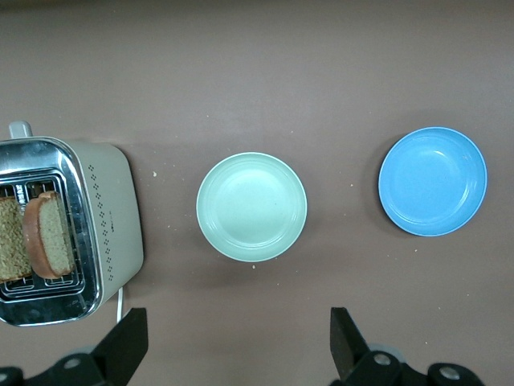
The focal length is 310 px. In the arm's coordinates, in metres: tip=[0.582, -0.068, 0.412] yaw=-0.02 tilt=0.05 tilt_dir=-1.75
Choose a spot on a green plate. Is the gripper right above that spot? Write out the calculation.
Green plate: pixel (252, 200)
Going straight down, the gripper lands at: (255, 199)
Error right in the picture ≈ -0.006 m
Error up in the picture ≈ -0.001 m
Picture right, in the arm's axes = (cos(yaw), sin(yaw)) = (cos(-0.02), sin(-0.02)) = (1.000, -0.020)
Picture up, in the arm's axes = (-sin(yaw), cos(yaw)) = (0.020, 1.000)
Move = error right · picture right + error up · picture up = -0.006 · (1.000, -0.020) + (-0.001) · (0.020, 1.000) = (-0.006, -0.001) m
Goal = tip + move = (0.582, -0.068) + (-0.006, -0.001) = (0.576, -0.069) m
Distance to move = √((-0.006)² + (-0.001)²) = 0.006 m
Lined up (within 0.02 m)? 0.006 < 0.02, so yes
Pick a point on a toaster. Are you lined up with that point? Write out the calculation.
Toaster: pixel (90, 174)
Going straight down, the gripper lands at: (255, 199)
Error right in the picture ≈ -0.222 m
Error up in the picture ≈ 0.061 m
Picture right, in the arm's axes = (cos(yaw), sin(yaw)) = (cos(-0.02), sin(-0.02)) = (1.000, -0.020)
Picture up, in the arm's axes = (-sin(yaw), cos(yaw)) = (0.020, 1.000)
Move = error right · picture right + error up · picture up = -0.222 · (1.000, -0.020) + 0.061 · (0.020, 1.000) = (-0.221, 0.065) m
Goal = tip + move = (0.582, -0.068) + (-0.221, 0.065) = (0.361, -0.003) m
Distance to move = √((-0.221)² + 0.065²) = 0.230 m
Lined up (within 0.02 m)? 0.230 ≥ 0.02, so no
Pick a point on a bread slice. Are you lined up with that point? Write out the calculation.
Bread slice: pixel (45, 224)
Going straight down, the gripper lands at: (255, 199)
Error right in the picture ≈ -0.248 m
Error up in the picture ≈ 0.005 m (measured in the arm's xy plane; from this camera angle, the point appears below the landing spot)
Picture right, in the arm's axes = (cos(yaw), sin(yaw)) = (cos(-0.02), sin(-0.02)) = (1.000, -0.020)
Picture up, in the arm's axes = (-sin(yaw), cos(yaw)) = (0.020, 1.000)
Move = error right · picture right + error up · picture up = -0.248 · (1.000, -0.020) + 0.005 · (0.020, 1.000) = (-0.248, 0.010) m
Goal = tip + move = (0.582, -0.068) + (-0.248, 0.010) = (0.334, -0.058) m
Distance to move = √((-0.248)² + 0.010²) = 0.248 m
Lined up (within 0.02 m)? 0.248 ≥ 0.02, so no
